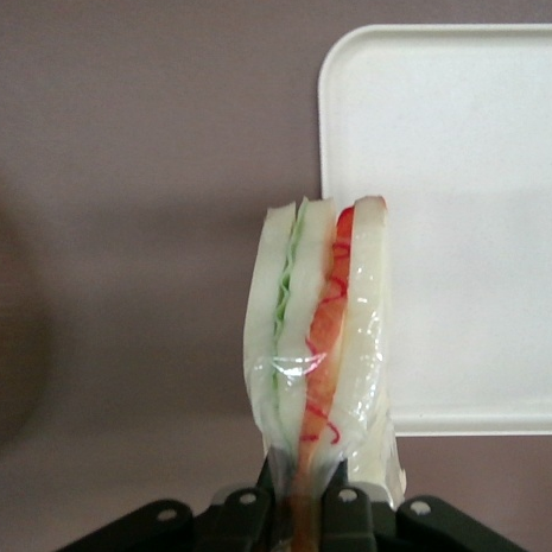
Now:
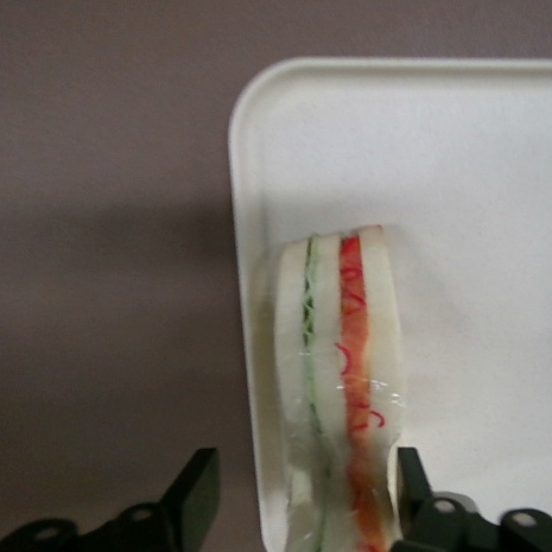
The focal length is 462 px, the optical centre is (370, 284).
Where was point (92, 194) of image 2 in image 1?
[212, 129]
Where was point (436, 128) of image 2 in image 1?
[470, 78]
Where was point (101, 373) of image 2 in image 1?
[212, 269]
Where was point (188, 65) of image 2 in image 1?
[286, 31]
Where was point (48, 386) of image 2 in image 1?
[173, 278]
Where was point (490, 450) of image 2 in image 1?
[507, 336]
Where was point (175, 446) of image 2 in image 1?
hidden
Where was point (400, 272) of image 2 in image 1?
[440, 191]
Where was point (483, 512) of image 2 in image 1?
[501, 387]
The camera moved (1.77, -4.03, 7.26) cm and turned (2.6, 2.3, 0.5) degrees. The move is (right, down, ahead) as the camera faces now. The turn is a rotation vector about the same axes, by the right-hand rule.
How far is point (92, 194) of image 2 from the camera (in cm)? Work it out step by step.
Same point in image 1: (212, 129)
Lens distortion: small
With the camera's turn undone = (212, 129) rotated by (-2.6, -2.3, -0.5) degrees = (192, 151)
Disparity in x = 192 - 92 = 100 px
Pixels from centre = 192 - 370 = -178 px
Depth = (focal length * move right - pixels from centre * move ahead) / disparity = (462 * 1.77 - (-178) * 7.26) / 100 = (817.74 - (-1292.28)) / 100 = 2110.02 / 100 = 21.1 cm
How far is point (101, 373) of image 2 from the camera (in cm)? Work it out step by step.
Same point in image 1: (212, 269)
Lens distortion: small
With the camera's turn undone = (212, 269) rotated by (-2.6, -2.3, -0.5) degrees = (191, 291)
Disparity in x = 191 - 101 = 90 px
Pixels from centre = 191 - 370 = -179 px
Depth = (focal length * move right - pixels from centre * move ahead) / disparity = (462 * 1.77 - (-179) * 7.26) / 90 = (817.74 - (-1299.54)) / 90 = 2117.28 / 90 = 23.5 cm
